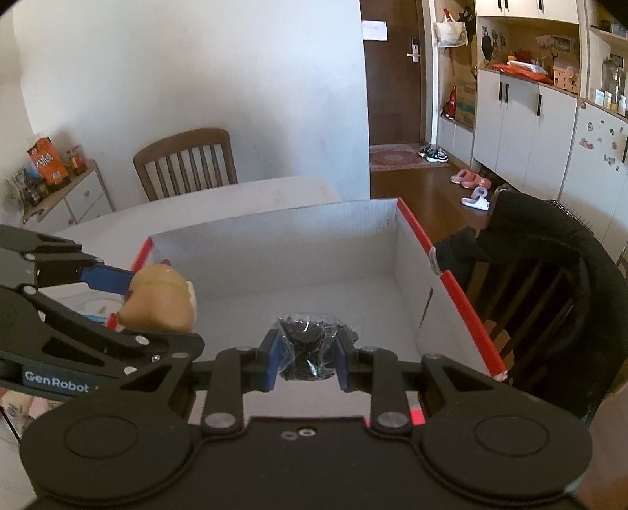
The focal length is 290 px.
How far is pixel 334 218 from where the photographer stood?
298mm

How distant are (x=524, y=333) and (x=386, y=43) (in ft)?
9.111

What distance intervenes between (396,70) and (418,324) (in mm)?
2906

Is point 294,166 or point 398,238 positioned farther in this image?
point 294,166

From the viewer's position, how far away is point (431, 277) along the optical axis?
0.226 metres

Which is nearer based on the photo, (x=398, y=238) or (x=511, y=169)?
(x=398, y=238)

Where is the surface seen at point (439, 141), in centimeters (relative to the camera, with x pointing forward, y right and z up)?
(255.3, 133.2, 128.5)

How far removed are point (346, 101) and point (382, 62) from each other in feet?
5.791

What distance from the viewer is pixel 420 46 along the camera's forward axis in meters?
2.077

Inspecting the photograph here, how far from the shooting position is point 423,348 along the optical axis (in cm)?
25.6

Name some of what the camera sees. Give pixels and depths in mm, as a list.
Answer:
- black bag (308, 349): 132 mm

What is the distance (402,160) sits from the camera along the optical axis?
98.04 inches

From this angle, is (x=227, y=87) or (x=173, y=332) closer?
(x=173, y=332)

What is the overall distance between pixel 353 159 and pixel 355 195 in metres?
0.189

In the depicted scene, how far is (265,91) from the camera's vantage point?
1.026m

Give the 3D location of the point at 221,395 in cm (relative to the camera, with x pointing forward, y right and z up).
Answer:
(6.6, -2.2, -3.2)

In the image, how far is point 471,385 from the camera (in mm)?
71

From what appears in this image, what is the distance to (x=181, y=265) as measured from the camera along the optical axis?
1.031 feet
